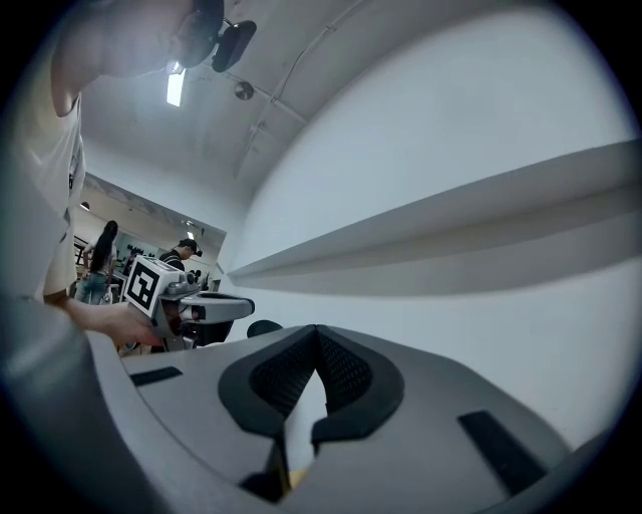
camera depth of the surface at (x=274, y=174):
160.8 cm
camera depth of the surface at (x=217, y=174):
225.1 cm
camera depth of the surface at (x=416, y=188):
26.0 cm
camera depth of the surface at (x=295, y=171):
95.3 cm
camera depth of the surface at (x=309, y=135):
109.6 cm
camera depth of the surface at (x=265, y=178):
213.2 cm
